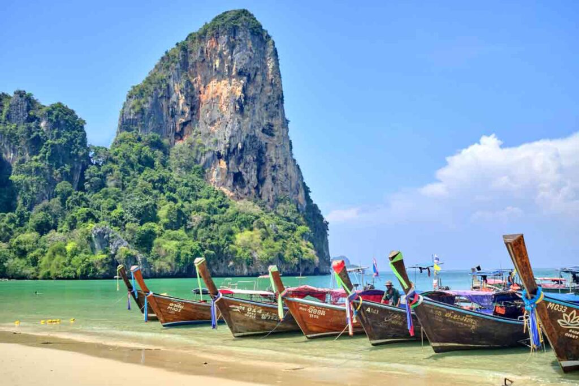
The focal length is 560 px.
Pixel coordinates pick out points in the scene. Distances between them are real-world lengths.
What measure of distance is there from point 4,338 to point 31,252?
2326 inches

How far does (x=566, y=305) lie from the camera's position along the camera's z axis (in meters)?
11.7

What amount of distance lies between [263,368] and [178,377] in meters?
2.08

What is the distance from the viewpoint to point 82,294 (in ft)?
135

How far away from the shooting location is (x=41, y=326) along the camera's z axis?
69.6 ft

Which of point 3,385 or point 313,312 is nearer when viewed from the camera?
point 3,385

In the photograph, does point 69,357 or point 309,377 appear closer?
point 309,377

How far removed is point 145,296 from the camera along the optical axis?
2070 centimetres

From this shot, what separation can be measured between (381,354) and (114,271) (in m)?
65.4

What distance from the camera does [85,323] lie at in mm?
22578

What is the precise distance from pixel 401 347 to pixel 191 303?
861 cm

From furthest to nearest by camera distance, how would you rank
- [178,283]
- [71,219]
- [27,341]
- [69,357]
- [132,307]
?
[71,219], [178,283], [132,307], [27,341], [69,357]

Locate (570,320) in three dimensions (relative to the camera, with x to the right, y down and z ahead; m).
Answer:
(5.85, 2.65, 11.70)

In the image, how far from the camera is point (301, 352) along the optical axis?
1523 cm

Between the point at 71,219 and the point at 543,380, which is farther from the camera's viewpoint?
the point at 71,219

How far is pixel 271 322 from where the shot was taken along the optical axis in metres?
18.0

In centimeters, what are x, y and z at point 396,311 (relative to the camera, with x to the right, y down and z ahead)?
(301, 333, 1588)

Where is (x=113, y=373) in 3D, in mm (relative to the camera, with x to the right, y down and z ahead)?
(-3804, 3890, 12156)

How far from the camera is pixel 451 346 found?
47.6ft

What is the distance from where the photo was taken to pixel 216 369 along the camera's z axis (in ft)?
41.8

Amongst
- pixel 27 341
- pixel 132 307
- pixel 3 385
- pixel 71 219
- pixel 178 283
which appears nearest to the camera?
pixel 3 385

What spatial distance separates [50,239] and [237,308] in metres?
64.4

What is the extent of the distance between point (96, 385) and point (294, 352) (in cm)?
580
